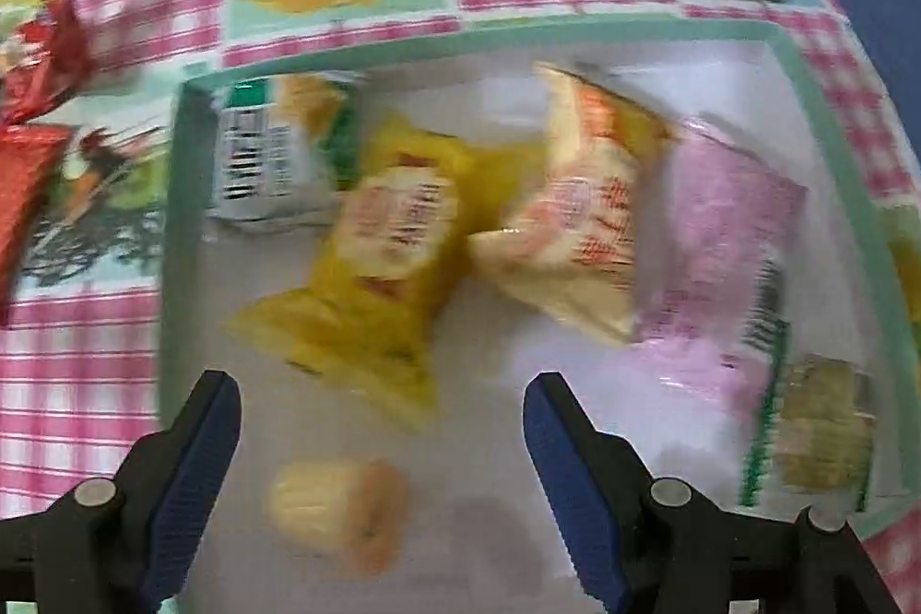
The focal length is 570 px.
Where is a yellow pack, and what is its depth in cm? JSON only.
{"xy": [394, 257], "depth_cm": 17.1}
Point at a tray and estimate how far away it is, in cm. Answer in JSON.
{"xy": [481, 582], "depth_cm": 17.3}
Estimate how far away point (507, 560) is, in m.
0.17
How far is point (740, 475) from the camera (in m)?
0.17
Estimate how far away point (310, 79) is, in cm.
22.7
